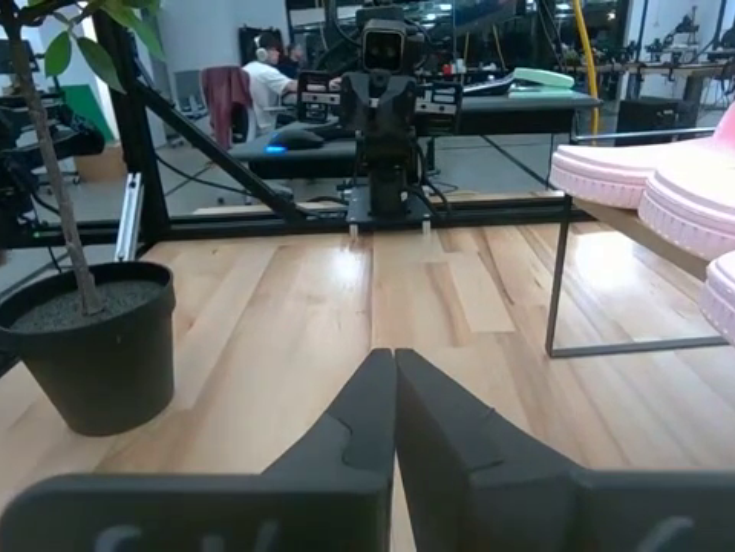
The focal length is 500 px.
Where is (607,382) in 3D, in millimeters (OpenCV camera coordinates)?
(186, 83, 389)

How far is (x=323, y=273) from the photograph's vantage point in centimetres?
61.9

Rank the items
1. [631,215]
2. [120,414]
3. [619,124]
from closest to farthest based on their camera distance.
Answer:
[631,215]
[120,414]
[619,124]

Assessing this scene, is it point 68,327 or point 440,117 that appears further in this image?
point 440,117

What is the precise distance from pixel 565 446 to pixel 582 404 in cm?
5.0

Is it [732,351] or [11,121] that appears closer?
[732,351]

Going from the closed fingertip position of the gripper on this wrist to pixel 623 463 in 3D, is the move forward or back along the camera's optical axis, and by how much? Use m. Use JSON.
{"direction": "forward", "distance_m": 0.204}

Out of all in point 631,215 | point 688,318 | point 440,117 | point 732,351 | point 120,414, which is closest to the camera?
point 631,215

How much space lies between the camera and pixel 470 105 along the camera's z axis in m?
1.007

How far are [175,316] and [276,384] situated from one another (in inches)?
7.33

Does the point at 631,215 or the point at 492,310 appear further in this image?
the point at 492,310

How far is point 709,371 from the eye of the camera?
395 mm

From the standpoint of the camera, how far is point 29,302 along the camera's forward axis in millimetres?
367

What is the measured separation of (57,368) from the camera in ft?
1.049

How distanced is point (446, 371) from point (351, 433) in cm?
35.8

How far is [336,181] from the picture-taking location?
1112 mm

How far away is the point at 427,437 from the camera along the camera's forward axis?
0.252 ft

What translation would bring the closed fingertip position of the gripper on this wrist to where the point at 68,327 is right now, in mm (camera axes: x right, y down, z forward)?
(-197, 13, 198)

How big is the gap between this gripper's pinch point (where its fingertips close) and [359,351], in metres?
0.343

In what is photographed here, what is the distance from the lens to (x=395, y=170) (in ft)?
2.413

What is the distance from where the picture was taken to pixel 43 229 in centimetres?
80.9

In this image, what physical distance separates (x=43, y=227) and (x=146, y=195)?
219mm

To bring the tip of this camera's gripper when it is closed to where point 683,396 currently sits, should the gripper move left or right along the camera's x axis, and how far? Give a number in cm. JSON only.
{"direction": "right", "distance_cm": 22.5}

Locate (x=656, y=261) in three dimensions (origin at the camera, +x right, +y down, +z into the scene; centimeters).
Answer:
(34.3, -1.7, 59.8)

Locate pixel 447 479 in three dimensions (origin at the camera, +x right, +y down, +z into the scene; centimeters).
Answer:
(1.1, 2.8, 6.9)

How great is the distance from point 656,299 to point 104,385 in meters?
0.508

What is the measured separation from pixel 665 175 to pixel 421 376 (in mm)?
212
